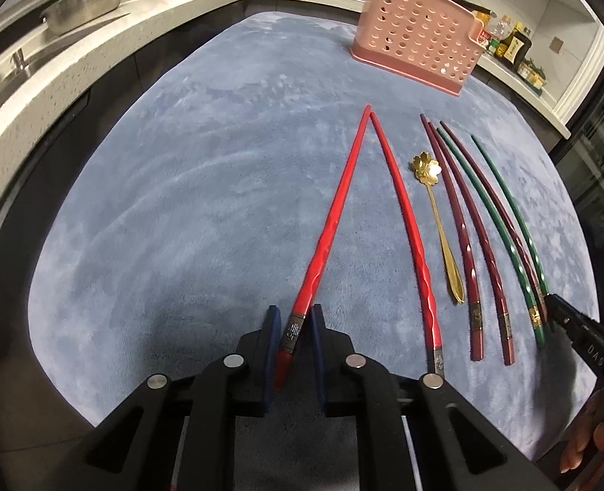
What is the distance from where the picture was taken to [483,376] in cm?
12.0

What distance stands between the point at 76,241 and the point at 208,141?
0.392 ft

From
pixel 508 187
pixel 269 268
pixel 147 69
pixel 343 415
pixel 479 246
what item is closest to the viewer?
pixel 343 415

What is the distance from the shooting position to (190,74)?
0.210 metres

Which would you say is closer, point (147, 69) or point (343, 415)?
point (343, 415)

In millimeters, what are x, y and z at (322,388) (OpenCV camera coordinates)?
(6, 43, 68)

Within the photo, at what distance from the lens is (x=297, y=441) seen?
96mm

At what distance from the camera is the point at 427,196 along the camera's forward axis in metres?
0.174

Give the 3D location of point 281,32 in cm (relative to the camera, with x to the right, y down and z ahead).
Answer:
(-2.9, -33.7, 29.6)

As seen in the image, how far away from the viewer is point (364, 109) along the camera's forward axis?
0.212m

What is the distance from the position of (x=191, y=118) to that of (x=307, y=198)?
0.121 metres

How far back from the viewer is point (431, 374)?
6.5 centimetres

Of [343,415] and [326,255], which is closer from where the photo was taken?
[343,415]

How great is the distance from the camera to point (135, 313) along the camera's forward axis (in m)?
0.110

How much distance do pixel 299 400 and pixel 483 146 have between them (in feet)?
1.069

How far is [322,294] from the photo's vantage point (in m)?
0.131

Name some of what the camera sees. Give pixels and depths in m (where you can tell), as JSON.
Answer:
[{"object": "bright red chopstick", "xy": [334, 218], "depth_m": 0.152}, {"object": "blue-grey mat", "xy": [210, 184], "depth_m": 0.150}, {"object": "white counter", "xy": [46, 102]}, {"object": "gold flower spoon", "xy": [437, 209], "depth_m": 0.171}, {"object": "steel colander", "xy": [83, 8]}]

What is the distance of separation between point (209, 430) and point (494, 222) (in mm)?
245
